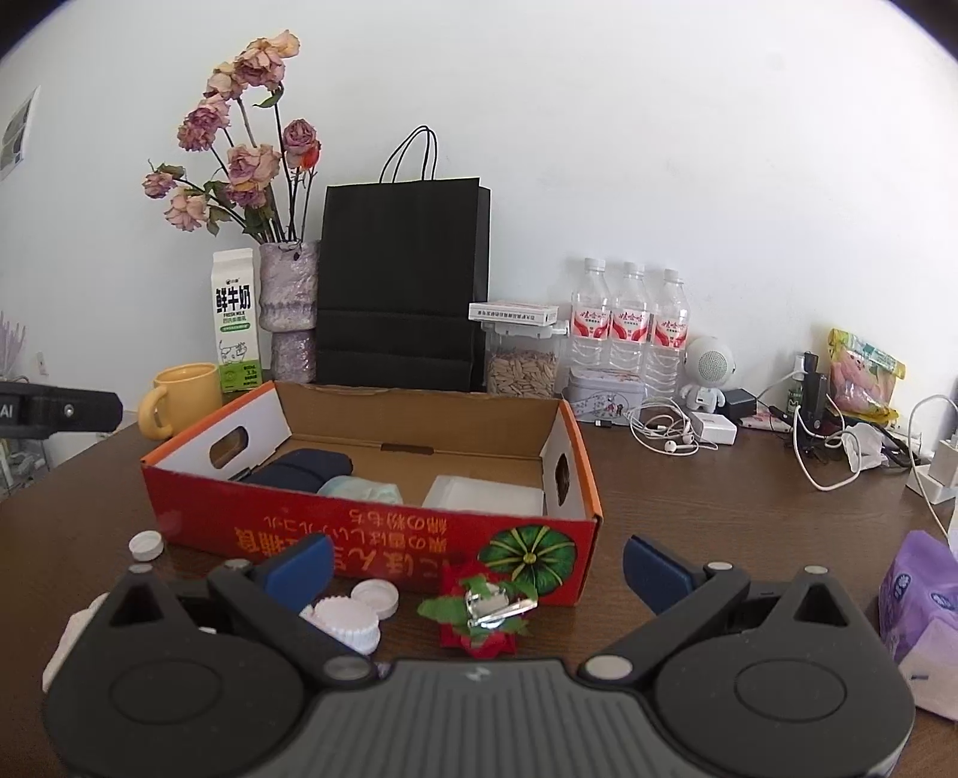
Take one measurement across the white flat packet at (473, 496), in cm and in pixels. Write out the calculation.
True size ≈ 8.3 cm
Edges: (429, 490), (543, 506)
Size in pixels = √((543 - 429)² + (506 - 490)²) = 115 px
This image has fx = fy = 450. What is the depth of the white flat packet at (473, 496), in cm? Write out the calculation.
Depth = focal length · true size / size in pixels = 450 · 8.3 / 115 = 32.5 cm
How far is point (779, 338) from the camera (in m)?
0.63
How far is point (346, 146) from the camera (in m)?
0.64
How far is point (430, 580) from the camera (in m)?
0.27
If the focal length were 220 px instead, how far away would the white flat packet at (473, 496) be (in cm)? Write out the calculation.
Depth = focal length · true size / size in pixels = 220 · 8.3 / 115 = 15.9 cm
